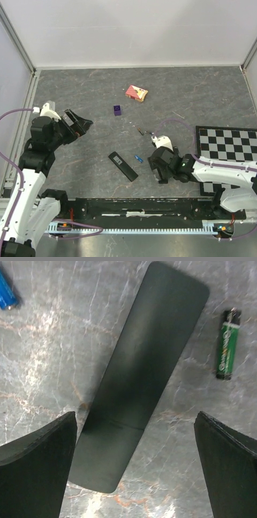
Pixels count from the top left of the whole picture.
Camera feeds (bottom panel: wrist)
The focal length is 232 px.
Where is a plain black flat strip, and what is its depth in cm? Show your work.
Position in the image: (142, 373)
Edge pixels: (106, 367), (162, 392)
Apparent size = √((162 - 106)² + (392 - 367)²) = 61 px
Physical size ≈ 3.8 cm
Distance from the camera = focal length · physical size / apparent size = 232 · 3.8 / 61 = 14.5 cm
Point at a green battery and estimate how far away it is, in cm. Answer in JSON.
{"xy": [226, 343], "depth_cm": 14.1}
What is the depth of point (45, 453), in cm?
9.7
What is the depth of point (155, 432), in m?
0.16
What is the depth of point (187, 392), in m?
0.16
